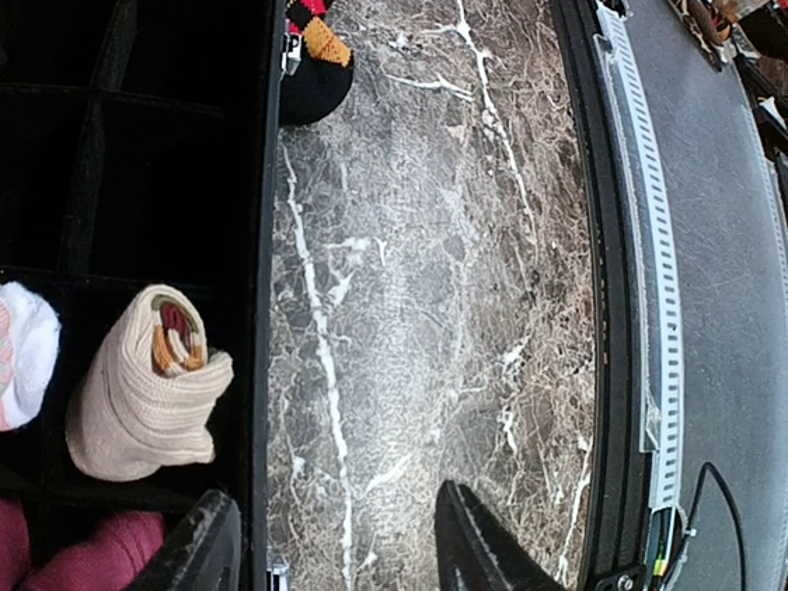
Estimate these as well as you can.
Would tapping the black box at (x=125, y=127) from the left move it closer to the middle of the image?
Yes.
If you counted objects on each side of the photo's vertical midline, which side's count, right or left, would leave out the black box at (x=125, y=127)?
Right.
